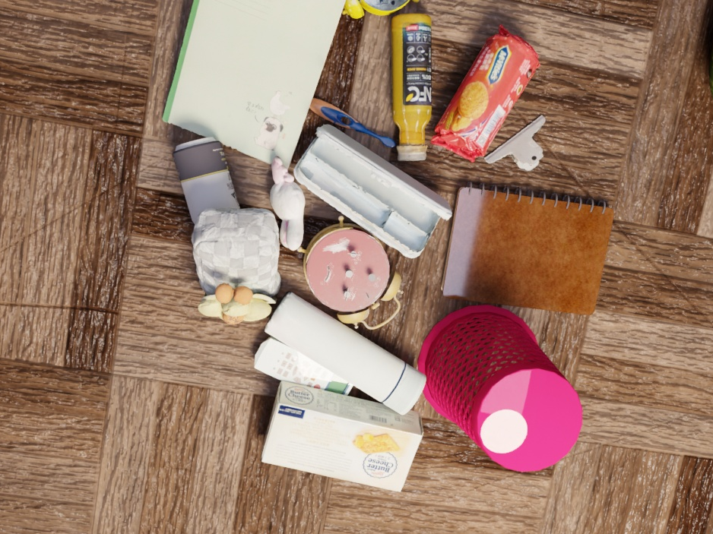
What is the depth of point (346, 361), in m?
0.930
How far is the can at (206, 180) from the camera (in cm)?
92.1
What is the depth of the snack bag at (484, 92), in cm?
93.1
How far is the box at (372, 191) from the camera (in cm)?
90.9
